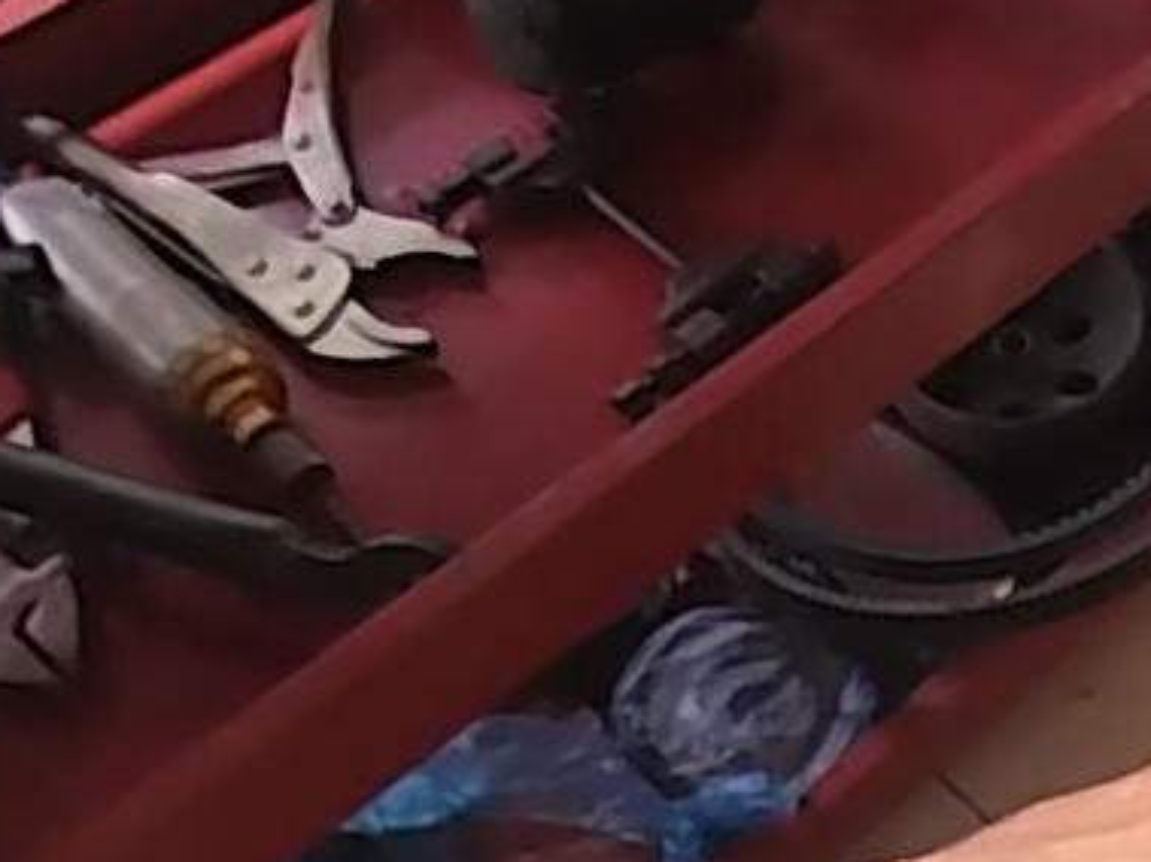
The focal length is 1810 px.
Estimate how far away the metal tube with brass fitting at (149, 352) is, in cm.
61.4
